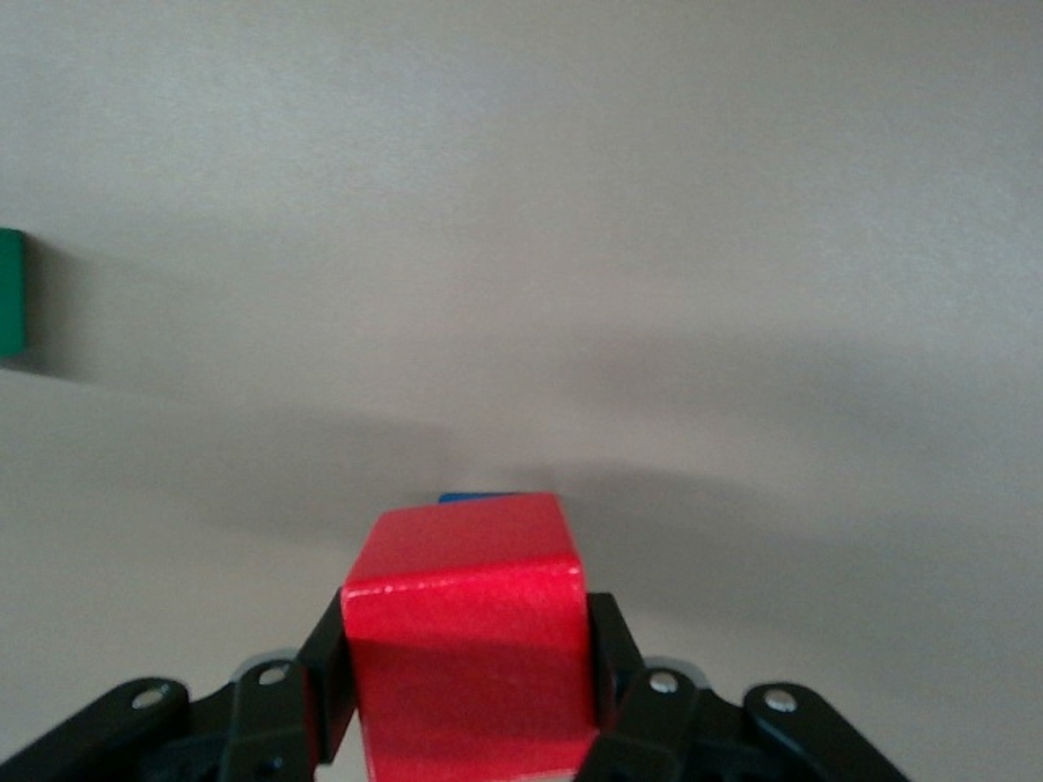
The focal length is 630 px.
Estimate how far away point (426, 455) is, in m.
0.252
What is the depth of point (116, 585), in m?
0.272
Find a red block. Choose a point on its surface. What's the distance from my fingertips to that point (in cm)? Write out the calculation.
Where the fingertips would meet: pixel (484, 623), depth ≈ 16.4 cm
Red block: pixel (465, 593), depth ≈ 13.3 cm
Forward = object depth - fingertip depth = 13.3 - 16.4 = -3.1 cm
Right of the fingertips ≈ -0.2 cm
Down from the fingertips ≈ -1.7 cm
Straight-line distance = √(forward² + right² + down²) = √((-3.1)² + (-0.2)² + (-1.7)²) = 3.5 cm
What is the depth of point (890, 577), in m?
0.254
